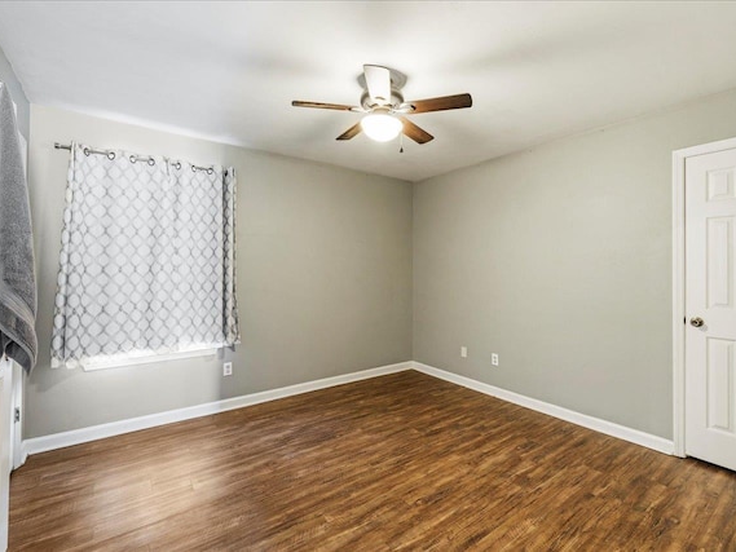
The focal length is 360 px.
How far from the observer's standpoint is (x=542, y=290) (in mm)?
3349

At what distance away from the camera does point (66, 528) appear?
1.86 metres

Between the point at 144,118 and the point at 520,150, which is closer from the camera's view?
the point at 144,118

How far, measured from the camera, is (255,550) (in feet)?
5.55

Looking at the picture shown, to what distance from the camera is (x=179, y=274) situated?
3.12 meters

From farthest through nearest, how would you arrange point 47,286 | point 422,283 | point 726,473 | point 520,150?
point 422,283 → point 520,150 → point 47,286 → point 726,473

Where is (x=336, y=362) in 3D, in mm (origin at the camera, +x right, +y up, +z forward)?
(-360, -1012, 4162)

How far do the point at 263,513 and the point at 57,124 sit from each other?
123 inches

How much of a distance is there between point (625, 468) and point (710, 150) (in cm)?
223

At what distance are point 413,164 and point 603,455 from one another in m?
3.20

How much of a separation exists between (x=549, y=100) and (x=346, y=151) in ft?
6.25

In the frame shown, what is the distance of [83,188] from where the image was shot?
2.75m

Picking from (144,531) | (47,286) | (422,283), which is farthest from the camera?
(422,283)

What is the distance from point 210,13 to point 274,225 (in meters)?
2.16

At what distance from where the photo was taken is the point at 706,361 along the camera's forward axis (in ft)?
7.86

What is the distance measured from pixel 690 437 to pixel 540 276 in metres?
1.59

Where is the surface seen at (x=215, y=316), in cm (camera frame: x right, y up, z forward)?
(-141, -37, 331)

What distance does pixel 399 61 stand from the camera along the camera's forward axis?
206cm

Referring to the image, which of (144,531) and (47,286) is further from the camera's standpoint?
(47,286)

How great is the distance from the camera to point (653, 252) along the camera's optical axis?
264 centimetres

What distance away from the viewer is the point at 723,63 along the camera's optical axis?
2.03 meters

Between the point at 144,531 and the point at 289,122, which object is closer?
the point at 144,531

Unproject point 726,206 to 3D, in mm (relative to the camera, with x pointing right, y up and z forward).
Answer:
(2380, 464, 2304)
